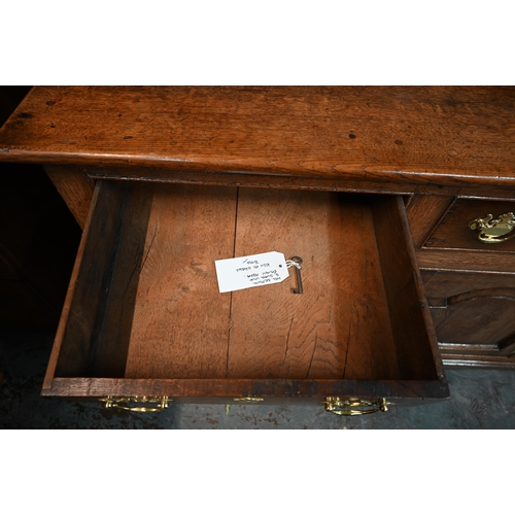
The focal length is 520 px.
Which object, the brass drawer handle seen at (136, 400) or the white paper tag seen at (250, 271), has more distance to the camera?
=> The white paper tag
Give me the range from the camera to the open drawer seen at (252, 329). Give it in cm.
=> About 78.4 cm
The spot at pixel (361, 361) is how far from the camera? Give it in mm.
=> About 762 mm
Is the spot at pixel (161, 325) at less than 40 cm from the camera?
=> No
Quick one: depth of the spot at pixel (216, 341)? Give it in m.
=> About 0.771 m
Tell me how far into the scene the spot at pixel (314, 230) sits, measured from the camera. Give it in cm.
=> About 89.1 cm
